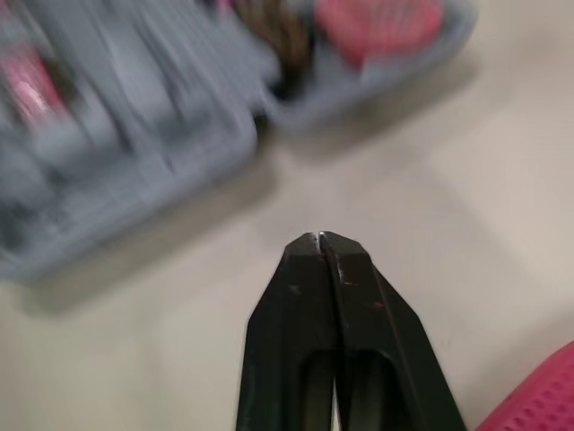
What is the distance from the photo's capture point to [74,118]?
16.4 centimetres

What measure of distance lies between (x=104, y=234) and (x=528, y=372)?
0.18m

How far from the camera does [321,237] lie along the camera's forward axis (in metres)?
0.09

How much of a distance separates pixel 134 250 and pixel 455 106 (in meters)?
0.18

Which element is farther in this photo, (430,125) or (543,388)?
(430,125)

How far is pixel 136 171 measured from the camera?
155mm

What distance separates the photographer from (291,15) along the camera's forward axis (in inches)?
7.38

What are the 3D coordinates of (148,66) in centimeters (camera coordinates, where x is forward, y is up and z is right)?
(18.7, 8.0, -7.5)

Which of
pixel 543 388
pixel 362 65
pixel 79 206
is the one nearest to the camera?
pixel 543 388

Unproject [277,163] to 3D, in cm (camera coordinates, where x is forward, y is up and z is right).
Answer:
(16.9, 2.5, -0.5)

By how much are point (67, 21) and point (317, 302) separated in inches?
8.77

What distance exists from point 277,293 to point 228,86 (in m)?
0.14

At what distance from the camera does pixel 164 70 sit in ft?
0.61

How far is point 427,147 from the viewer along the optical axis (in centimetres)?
17.7

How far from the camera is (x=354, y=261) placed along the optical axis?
0.07 meters

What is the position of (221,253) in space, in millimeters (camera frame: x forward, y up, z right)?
(153, -16, -29)

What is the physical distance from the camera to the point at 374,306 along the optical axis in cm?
6.4

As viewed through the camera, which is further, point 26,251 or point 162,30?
point 162,30

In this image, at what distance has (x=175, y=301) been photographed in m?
0.14

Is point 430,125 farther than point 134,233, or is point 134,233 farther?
point 430,125

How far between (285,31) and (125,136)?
0.324 feet

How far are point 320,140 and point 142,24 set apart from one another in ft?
0.41

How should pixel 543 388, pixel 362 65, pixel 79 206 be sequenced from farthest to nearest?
pixel 362 65 → pixel 79 206 → pixel 543 388
